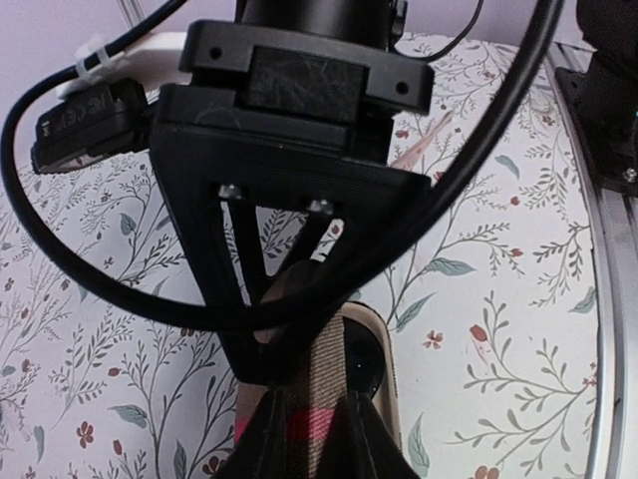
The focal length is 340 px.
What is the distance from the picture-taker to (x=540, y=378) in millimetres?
141

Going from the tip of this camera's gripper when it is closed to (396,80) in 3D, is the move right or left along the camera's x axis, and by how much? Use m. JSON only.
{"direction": "right", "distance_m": 0.019}

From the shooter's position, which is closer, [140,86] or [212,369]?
[140,86]

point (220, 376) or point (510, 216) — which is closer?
point (220, 376)

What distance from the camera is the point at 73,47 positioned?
45.2 centimetres

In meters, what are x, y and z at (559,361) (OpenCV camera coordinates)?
(0.132, 0.069, 0.143)

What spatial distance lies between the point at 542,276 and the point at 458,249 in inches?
2.26

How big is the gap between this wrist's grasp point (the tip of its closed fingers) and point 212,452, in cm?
9.7

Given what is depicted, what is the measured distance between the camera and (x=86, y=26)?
1.513ft

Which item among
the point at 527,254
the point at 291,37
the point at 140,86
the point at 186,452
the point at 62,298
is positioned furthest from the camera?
the point at 62,298

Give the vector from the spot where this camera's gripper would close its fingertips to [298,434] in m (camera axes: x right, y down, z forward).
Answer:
(-0.005, 0.001, -0.015)

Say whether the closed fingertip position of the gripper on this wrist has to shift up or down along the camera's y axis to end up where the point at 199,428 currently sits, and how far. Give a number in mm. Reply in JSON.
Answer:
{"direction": "down", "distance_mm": 52}

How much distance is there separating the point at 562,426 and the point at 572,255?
4.25 inches

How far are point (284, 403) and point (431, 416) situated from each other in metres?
0.09

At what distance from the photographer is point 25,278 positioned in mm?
242

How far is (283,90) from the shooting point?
0.07m

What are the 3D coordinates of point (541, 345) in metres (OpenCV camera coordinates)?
(0.123, 0.061, 0.151)

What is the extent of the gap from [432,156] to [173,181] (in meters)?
0.22

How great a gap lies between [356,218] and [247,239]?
0.279ft

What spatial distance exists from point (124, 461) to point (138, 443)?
0.63 inches

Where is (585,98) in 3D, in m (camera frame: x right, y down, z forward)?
(0.258, -0.131, 0.237)

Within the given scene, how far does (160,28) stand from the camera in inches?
22.40

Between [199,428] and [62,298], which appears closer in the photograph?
[199,428]

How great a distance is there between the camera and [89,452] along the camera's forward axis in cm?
14.7

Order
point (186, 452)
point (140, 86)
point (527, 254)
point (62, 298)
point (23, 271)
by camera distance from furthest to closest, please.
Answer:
point (23, 271) → point (62, 298) → point (527, 254) → point (186, 452) → point (140, 86)

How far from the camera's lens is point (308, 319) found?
3.71 inches

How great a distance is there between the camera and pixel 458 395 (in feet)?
0.48
